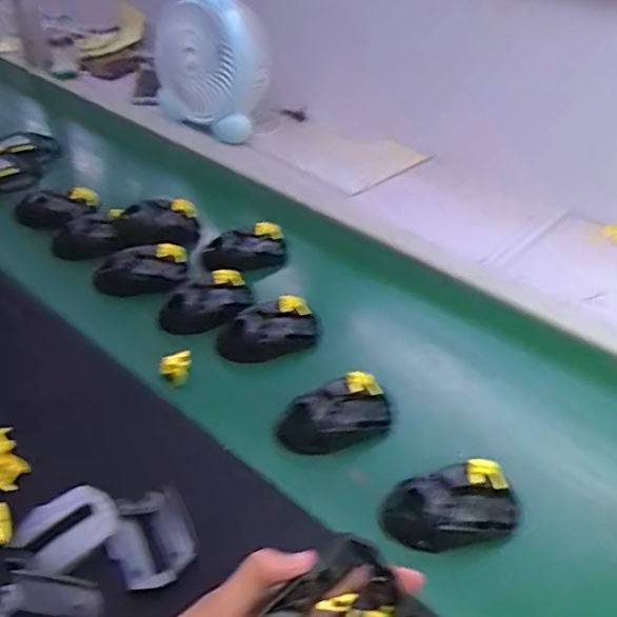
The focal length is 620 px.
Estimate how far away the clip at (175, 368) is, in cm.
65.1
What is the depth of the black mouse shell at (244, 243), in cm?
80.8
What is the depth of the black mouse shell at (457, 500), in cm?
52.2
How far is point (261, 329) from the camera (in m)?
0.675
